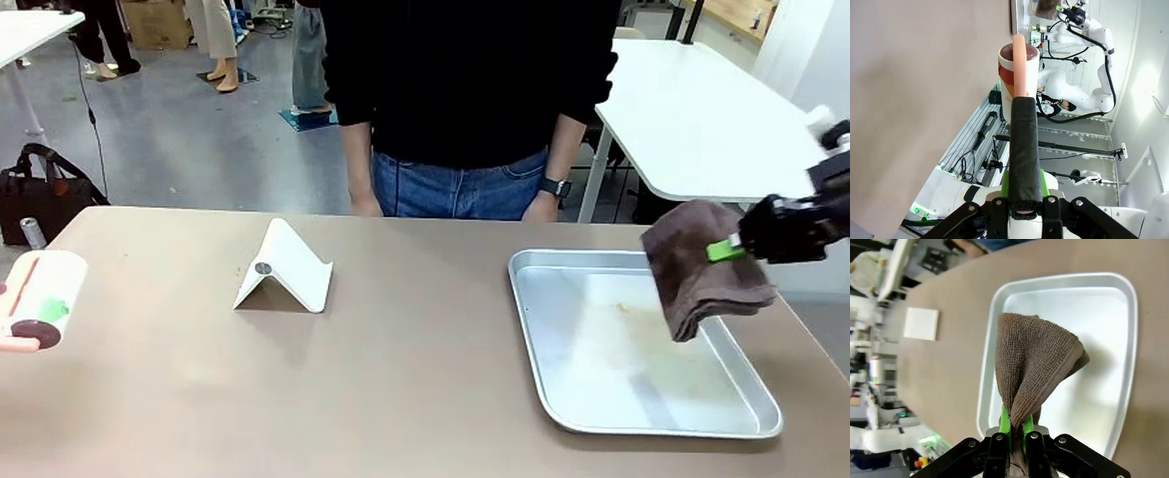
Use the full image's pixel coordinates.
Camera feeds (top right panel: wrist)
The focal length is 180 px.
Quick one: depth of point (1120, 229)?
0.07 m
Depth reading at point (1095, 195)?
2.79 m
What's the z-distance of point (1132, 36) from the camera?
2.80 m
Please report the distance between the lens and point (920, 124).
0.29 m
